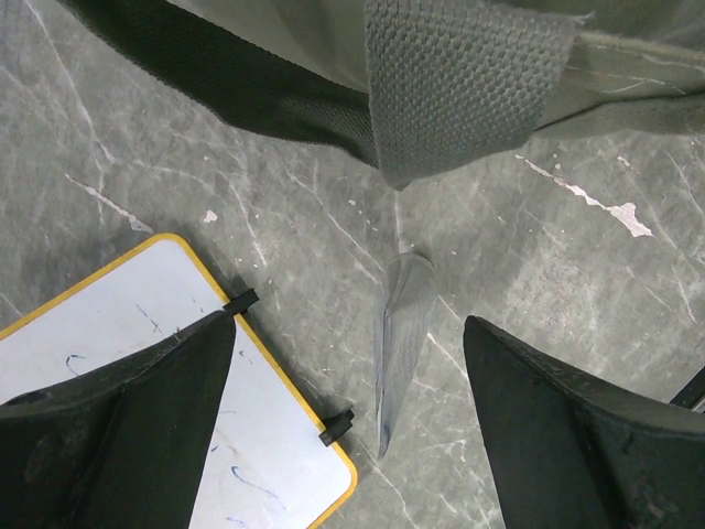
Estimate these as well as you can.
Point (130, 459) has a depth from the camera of 9.0 cm.
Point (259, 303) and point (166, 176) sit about 14.7 cm from each other.
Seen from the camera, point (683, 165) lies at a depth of 32.3 cm.
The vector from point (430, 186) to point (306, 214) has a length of 11.0 cm.
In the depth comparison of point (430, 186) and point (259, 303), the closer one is point (430, 186).
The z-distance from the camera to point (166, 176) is 40.3 cm.
